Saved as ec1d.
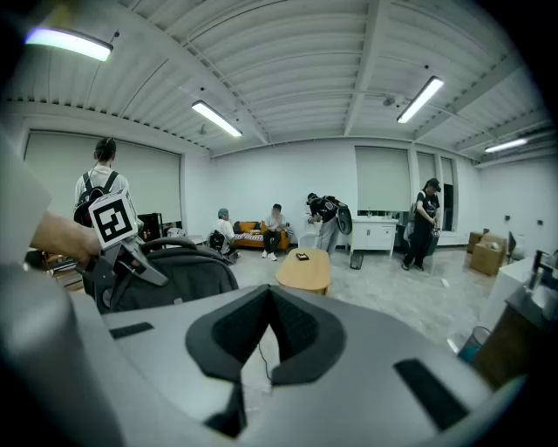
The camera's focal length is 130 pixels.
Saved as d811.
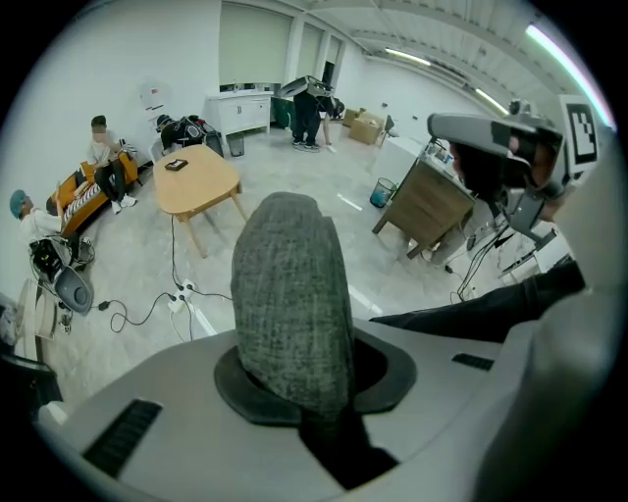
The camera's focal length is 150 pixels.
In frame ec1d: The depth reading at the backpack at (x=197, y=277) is 0.24 meters.
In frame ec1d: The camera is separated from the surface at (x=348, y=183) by 2.66 meters.
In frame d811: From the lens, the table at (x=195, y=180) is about 0.68 meters away.
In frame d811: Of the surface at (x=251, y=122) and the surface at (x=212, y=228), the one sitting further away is the surface at (x=251, y=122).
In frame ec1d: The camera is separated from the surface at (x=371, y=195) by 2.59 meters.
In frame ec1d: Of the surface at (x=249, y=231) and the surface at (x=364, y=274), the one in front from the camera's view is the surface at (x=364, y=274).
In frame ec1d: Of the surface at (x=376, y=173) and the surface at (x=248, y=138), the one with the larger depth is the surface at (x=248, y=138).
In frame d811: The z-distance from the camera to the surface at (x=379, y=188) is 1.41 meters.
